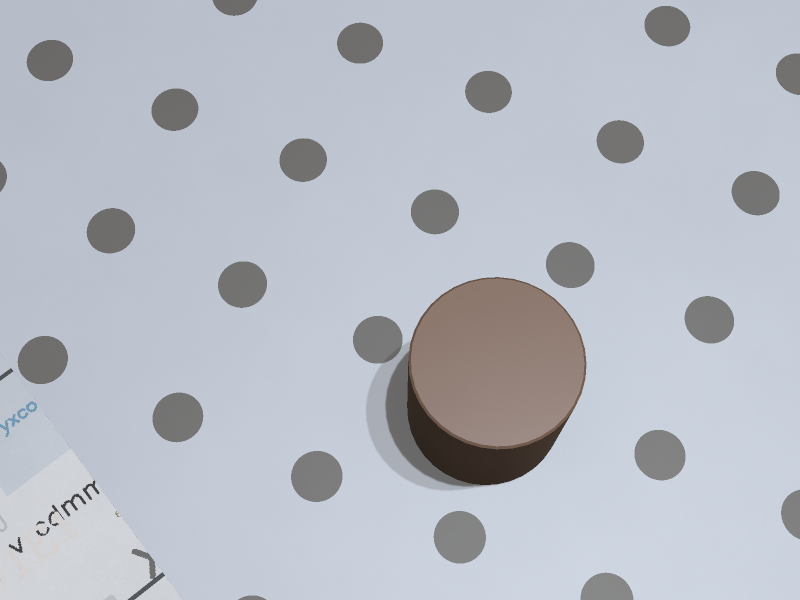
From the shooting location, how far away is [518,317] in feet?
1.133

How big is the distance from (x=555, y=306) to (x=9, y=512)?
0.177 meters

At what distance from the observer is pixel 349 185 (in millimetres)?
419

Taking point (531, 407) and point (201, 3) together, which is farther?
point (201, 3)

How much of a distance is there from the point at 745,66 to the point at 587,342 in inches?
4.45

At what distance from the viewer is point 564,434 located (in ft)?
1.291

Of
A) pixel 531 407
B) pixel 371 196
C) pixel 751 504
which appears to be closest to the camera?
pixel 531 407

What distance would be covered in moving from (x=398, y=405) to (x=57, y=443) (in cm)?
10.6

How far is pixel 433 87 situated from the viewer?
1.411 ft

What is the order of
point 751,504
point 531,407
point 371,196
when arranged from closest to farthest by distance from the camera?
point 531,407, point 751,504, point 371,196

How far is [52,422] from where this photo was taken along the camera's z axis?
0.395m

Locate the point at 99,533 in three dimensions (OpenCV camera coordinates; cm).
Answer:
(-9.0, 7.0, 38.4)

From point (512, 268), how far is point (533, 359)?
73 mm

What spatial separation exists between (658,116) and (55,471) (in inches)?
8.89

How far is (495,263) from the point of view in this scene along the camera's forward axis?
411mm

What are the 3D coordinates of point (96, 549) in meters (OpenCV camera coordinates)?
(-0.091, 0.075, 0.383)

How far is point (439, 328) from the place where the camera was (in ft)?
1.130

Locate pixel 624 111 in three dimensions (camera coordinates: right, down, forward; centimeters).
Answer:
(7.5, -6.3, 42.7)

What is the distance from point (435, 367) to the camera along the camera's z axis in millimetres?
341

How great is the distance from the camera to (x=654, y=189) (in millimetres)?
419

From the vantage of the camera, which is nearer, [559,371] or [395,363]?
[559,371]
